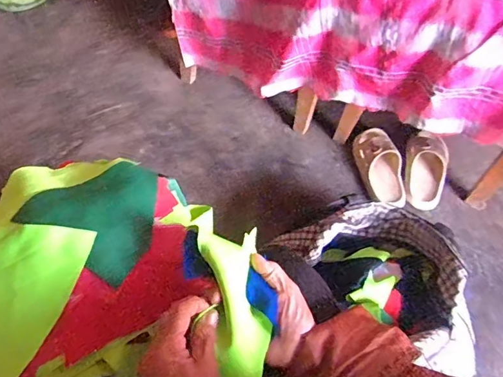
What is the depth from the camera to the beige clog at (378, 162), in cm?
112.0
